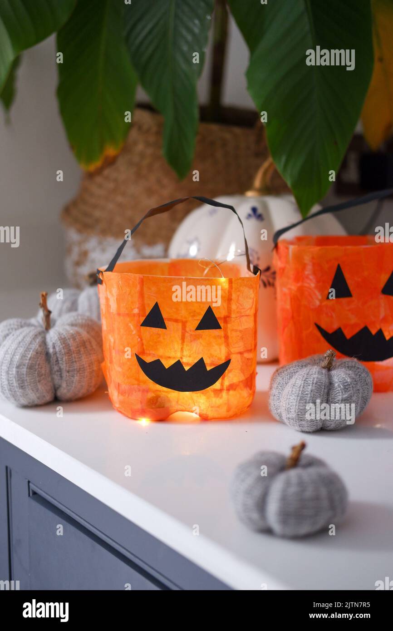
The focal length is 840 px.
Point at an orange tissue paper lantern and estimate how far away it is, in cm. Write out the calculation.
Pixel: (179, 333)
Endpoints: (165, 204), (188, 411)
Size in pixels = √((188 - 165)² + (411 - 204)²) = 208 px
Physical size ≈ 16.4 cm
Distance from the camera = focal length × physical size / size in pixels = 840 × 16.4 / 208 = 66.2 cm
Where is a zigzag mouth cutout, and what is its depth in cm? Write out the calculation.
Pixel: (182, 374)
Endpoints: (140, 368), (221, 377)
Size in pixels = √((221 - 140)² + (377 - 368)²) = 81 px
Physical size ≈ 6.4 cm
Distance from the camera = focal length × physical size / size in pixels = 840 × 6.4 / 81 = 66.4 cm
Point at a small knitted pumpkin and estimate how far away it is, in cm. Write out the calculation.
Pixel: (287, 493)
Endpoints: (231, 486), (347, 500)
Size in pixels = √((347 - 231)² + (500 - 486)²) = 117 px
Physical size ≈ 7.1 cm
Distance from the camera = focal length × physical size / size in pixels = 840 × 7.1 / 117 = 51.0 cm
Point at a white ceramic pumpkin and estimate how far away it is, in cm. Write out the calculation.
Pixel: (231, 243)
Endpoints: (236, 195), (276, 357)
Size in pixels = √((276 - 236)² + (357 - 195)²) = 167 px
Physical size ≈ 16.7 cm
Distance from the camera = focal length × physical size / size in pixels = 840 × 16.7 / 167 = 84.0 cm
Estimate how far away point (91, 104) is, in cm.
96.0
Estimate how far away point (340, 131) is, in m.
0.72
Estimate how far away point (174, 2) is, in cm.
84.0
